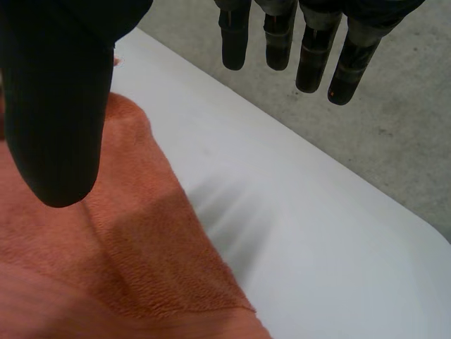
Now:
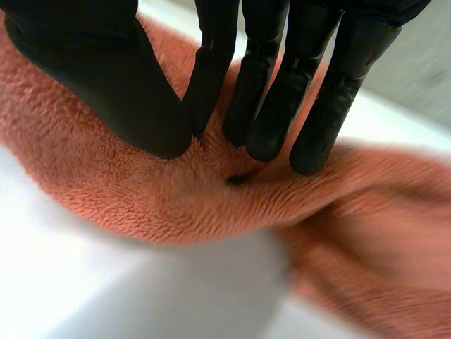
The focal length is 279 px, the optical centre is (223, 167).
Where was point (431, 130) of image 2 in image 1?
[289, 136]
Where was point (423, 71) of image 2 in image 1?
[287, 90]
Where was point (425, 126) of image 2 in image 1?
[286, 132]
